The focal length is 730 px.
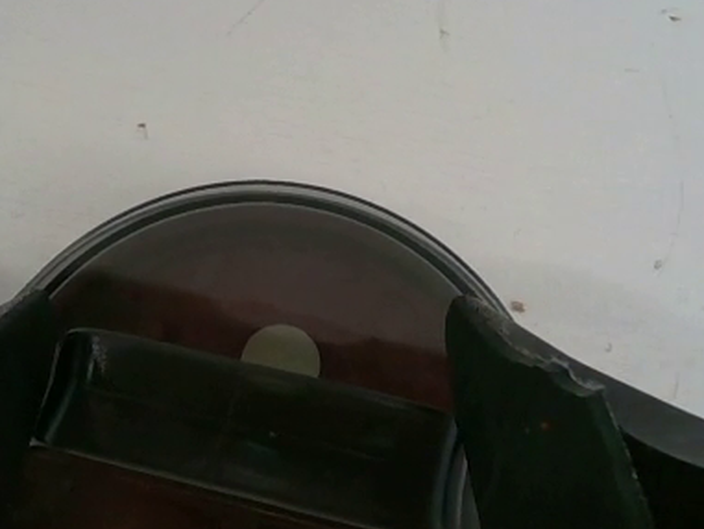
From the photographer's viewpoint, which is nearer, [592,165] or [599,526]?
[599,526]

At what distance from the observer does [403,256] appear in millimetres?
190

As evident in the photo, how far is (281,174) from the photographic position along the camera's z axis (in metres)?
0.362

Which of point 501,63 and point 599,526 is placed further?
point 501,63

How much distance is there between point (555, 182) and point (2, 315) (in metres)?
0.303

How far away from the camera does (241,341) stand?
0.591 ft

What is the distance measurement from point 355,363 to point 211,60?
0.257m

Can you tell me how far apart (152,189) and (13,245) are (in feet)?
0.236

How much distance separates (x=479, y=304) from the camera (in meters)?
0.145

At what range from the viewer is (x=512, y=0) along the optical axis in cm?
41.8

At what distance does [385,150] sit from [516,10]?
123mm

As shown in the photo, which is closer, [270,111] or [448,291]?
[448,291]

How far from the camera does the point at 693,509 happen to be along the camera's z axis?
69mm

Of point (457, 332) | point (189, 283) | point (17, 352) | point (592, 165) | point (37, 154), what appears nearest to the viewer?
point (17, 352)

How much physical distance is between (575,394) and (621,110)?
0.334 metres

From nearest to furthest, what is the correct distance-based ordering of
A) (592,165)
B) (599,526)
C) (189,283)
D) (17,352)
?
1. (599,526)
2. (17,352)
3. (189,283)
4. (592,165)

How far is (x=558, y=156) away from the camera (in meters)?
0.381

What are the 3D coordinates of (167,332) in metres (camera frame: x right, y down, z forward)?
(-0.046, 0.017, 0.178)

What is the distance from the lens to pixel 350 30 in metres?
0.401

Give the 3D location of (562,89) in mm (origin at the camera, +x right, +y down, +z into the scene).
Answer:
(112, -94, 398)

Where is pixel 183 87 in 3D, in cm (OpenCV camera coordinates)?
(-9.0, -9.5, 37.7)

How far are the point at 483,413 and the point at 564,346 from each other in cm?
22.4

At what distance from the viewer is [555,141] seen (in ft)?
1.261
